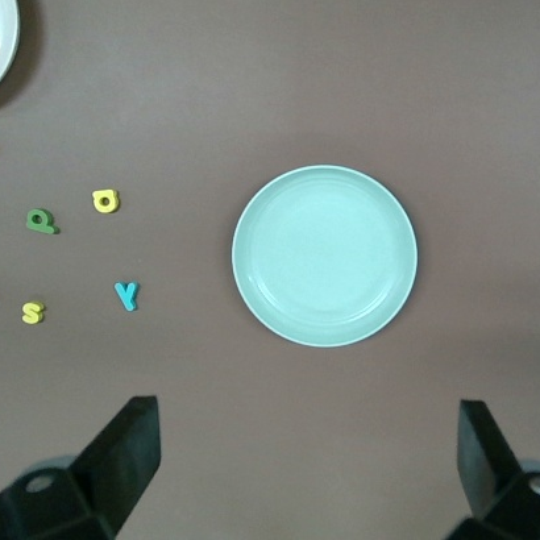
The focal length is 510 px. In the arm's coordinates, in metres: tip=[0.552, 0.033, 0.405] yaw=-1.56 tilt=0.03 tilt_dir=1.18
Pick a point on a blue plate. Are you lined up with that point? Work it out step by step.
Blue plate: at (324, 244)
Going straight down, the gripper lands at: (344, 242)
Error right in the image ≈ -0.023 m
Error up in the image ≈ -0.002 m
Image right, in the arm's axes = (cos(yaw), sin(yaw)) = (cos(-1.56), sin(-1.56)) = (0.011, -1.000)
Image up, in the arm's axes = (-sin(yaw), cos(yaw)) = (1.000, 0.011)
Move = error right · image right + error up · image up = -0.023 · (0.011, -1.000) + (-0.002) · (1.000, 0.011) = (-0.002, 0.023) m
Target = tip + move = (0.552, 0.033) + (-0.002, 0.023) = (0.550, 0.056) m
Length of the move = √((-0.002)² + 0.023²) = 0.023 m
Lined up (within 0.02 m)? 0.023 ≥ 0.02, so no
